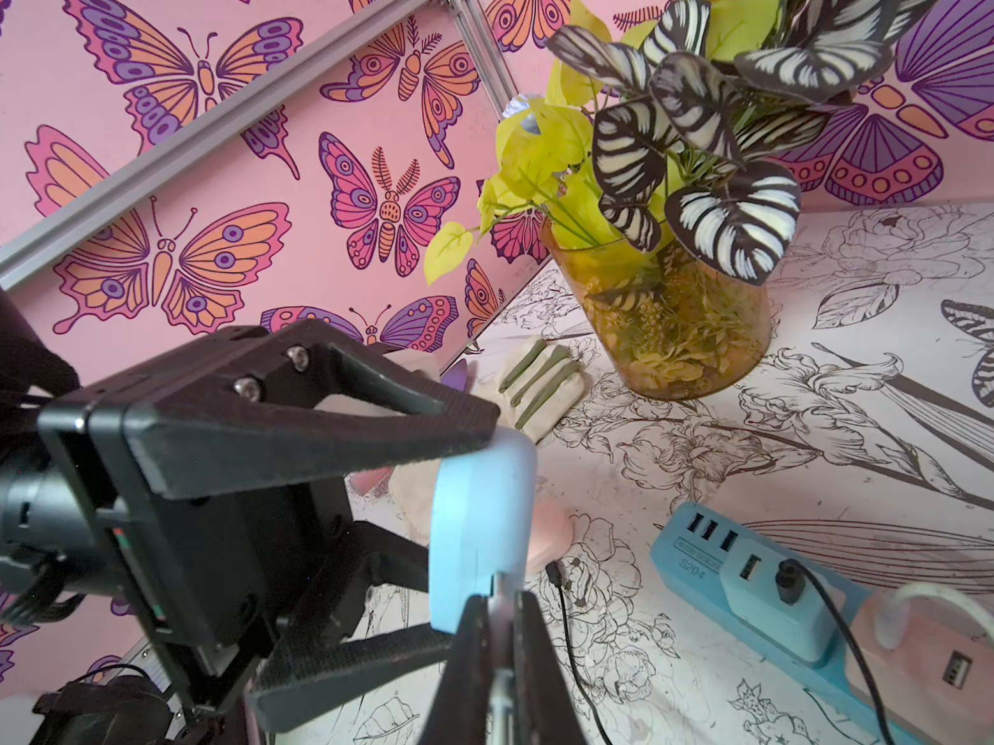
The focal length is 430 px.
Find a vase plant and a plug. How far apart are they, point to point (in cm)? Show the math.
Vase plant: at (635, 152), depth ≈ 20.6 cm
Plug: at (941, 678), depth ≈ 15.1 cm
Gap across the image ≈ 21.8 cm
Depth gap = 20.6 - 15.1 = 5.5 cm
Straight-line distance = √(gap across the image² + depth gap²) = √(21.8² + 5.5²) = 22.5 cm
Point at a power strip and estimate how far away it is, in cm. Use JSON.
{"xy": [690, 551], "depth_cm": 26.5}
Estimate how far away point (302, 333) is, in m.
0.136
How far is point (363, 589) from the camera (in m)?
0.162
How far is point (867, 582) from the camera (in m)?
0.236
